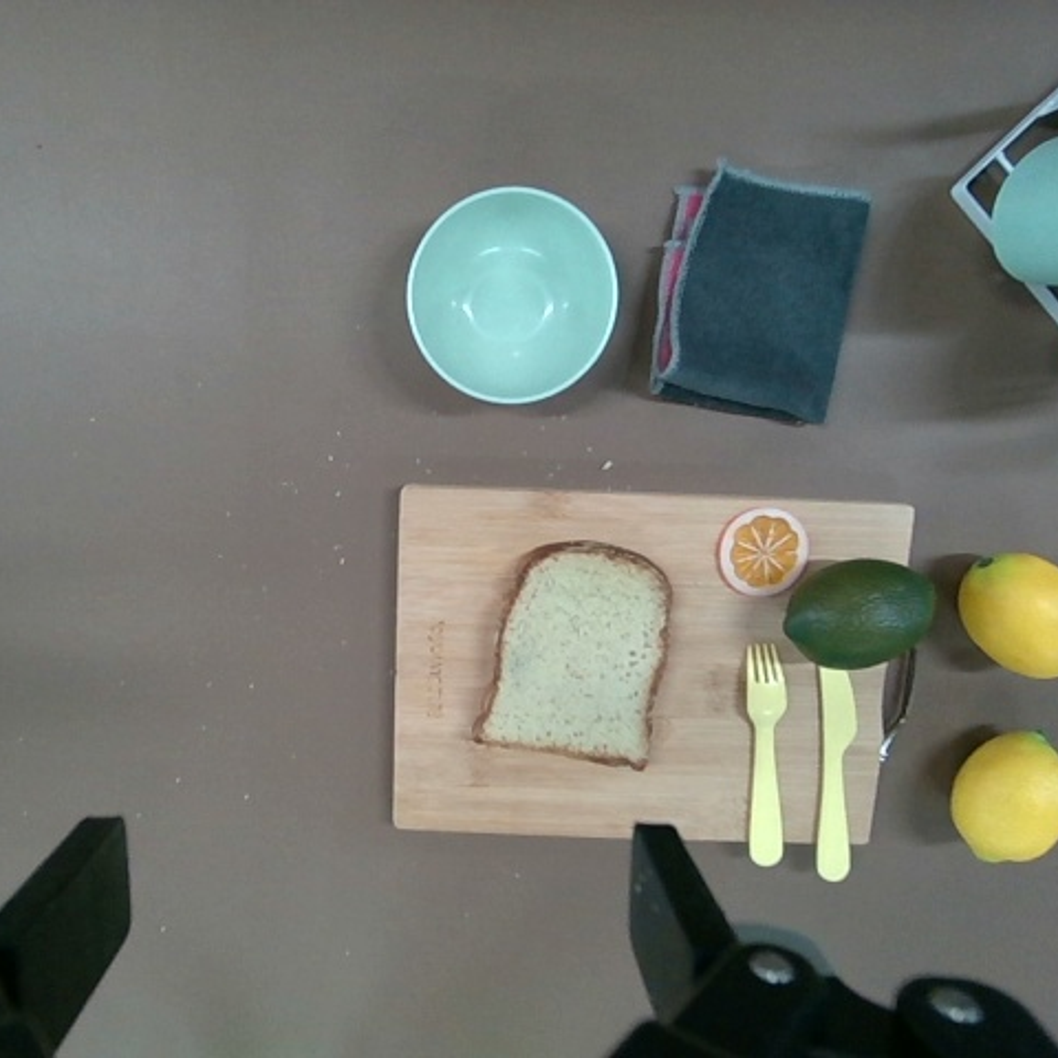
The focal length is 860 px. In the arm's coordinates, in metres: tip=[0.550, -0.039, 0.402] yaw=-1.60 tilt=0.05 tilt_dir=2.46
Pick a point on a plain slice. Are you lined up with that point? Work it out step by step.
Plain slice: at (583, 640)
Spot straight below the gripper: (439, 531)
Offset right in the picture ≈ 0.091 m
Offset up in the picture ≈ -0.069 m
Picture right, in the arm's axes = (cos(yaw), sin(yaw)) = (cos(-1.60), sin(-1.60)) = (-0.029, -1.000)
Picture up, in the arm's axes = (-sin(yaw), cos(yaw)) = (1.000, -0.029)
Move = offset right * picture right + offset up * picture up = 0.091 * (-0.029, -1.000) + (-0.069) * (1.000, -0.029) = (-0.072, -0.089) m
Goal = tip + move = (0.550, -0.039) + (-0.072, -0.089) = (0.478, -0.128) m
Distance to move = sqrt((-0.072)^2 + (-0.089)^2) = 0.114 m
Lined up (within 0.02 m)? 0.114 >= 0.02, so no
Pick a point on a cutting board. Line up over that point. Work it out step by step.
Cutting board: at (466, 538)
Spot straight below the gripper: (439, 531)
Offset right in the picture ≈ 0.017 m
Offset up in the picture ≈ -0.006 m
Picture right, in the arm's axes = (cos(yaw), sin(yaw)) = (cos(-1.60), sin(-1.60)) = (-0.029, -1.000)
Picture up, in the arm's axes = (-sin(yaw), cos(yaw)) = (1.000, -0.029)
Move = offset right * picture right + offset up * picture up = 0.017 * (-0.029, -1.000) + (-0.006) * (1.000, -0.029) = (-0.006, -0.017) m
Goal = tip + move = (0.550, -0.039) + (-0.006, -0.017) = (0.544, -0.056) m
Distance to move = sqrt((-0.006)^2 + (-0.017)^2) = 0.018 m
Lined up to begin with (within 0.02 m)? 0.018 < 0.02, so yes
